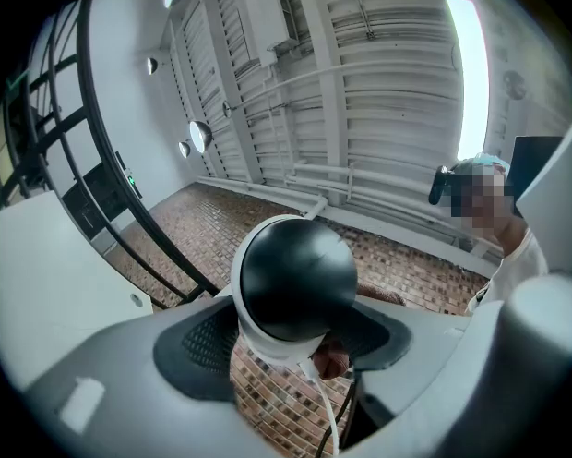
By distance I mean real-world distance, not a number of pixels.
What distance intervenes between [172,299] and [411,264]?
2.378 metres

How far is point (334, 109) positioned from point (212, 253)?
208.5 cm

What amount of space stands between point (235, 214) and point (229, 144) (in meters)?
2.203

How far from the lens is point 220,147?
11.172ft

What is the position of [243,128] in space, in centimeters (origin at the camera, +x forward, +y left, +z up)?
(225.1, 81.3, 189.1)

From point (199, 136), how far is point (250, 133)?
112.9 cm

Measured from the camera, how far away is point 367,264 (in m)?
1.104

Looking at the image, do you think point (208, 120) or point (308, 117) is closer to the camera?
point (308, 117)

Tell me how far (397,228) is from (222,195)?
326.5 cm

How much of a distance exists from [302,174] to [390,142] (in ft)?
4.218

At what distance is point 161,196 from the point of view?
4080mm

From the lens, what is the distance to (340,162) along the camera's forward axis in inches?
58.42

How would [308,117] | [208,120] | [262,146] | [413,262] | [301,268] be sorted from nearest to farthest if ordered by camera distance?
[301,268], [413,262], [308,117], [262,146], [208,120]

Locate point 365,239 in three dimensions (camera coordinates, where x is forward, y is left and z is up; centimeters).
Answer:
(131.3, -81.7, -10.9)

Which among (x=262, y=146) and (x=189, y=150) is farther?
(x=189, y=150)

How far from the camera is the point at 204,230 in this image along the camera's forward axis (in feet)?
6.662

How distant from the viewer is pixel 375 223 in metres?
1.445

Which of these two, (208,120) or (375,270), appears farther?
(208,120)

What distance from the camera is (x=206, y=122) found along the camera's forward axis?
3.061 m

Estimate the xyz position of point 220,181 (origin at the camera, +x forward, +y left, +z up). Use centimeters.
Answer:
(351.8, 180.3, 130.0)

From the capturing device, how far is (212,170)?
4.699 m

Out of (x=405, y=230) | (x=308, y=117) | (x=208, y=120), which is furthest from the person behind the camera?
(x=208, y=120)

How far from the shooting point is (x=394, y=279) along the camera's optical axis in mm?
938
